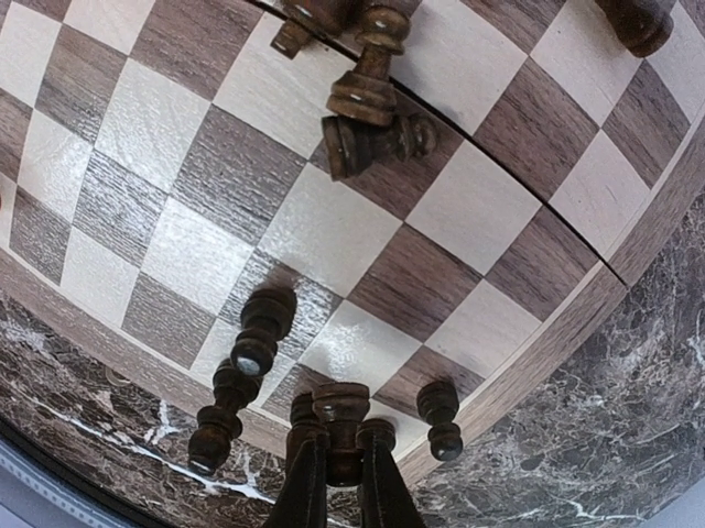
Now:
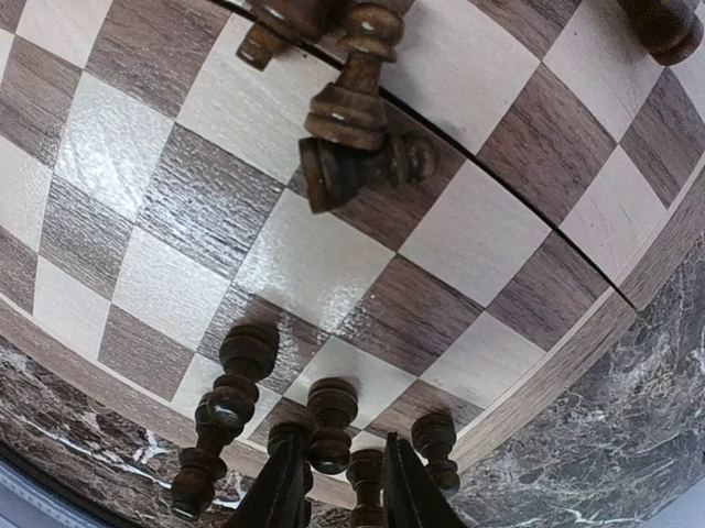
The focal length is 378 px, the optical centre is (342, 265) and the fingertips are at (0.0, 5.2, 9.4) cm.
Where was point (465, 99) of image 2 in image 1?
[463, 87]
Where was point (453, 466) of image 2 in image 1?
[456, 429]
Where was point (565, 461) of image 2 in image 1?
[566, 447]
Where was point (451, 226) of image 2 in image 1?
[451, 198]
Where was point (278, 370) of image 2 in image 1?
[293, 334]
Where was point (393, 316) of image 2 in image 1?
[401, 281]
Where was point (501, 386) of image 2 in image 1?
[501, 355]
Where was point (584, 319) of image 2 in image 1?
[576, 291]
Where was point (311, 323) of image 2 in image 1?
[326, 288]
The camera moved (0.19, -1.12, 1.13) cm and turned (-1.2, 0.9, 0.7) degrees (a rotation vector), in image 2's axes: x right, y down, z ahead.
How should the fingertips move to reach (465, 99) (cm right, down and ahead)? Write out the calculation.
In image 1: (463, 87)
Lens distortion: too large to triangulate
Depth by eye ≈ 7.4 cm
Right of the camera ≈ 2.7 cm
Down from the camera ≈ -3.6 cm
Offset = (right, down, depth) - fingertips = (2.7, -3.6, 7.4) - (0.0, 5.2, 9.4) = (2.7, -8.8, -2.0) cm
Would closing now pinch that exact spot? no
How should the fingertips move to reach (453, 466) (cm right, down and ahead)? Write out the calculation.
In image 1: (456, 429)
Lens distortion: too large to triangulate
Depth by eye ≈ 10.2 cm
Right of the camera ≈ 3.4 cm
Down from the camera ≈ 6.2 cm
Offset = (right, down, depth) - fingertips = (3.4, 6.2, 10.2) - (0.0, 5.2, 9.4) = (3.4, 1.0, 0.8) cm
Would closing now pinch that exact spot? maybe
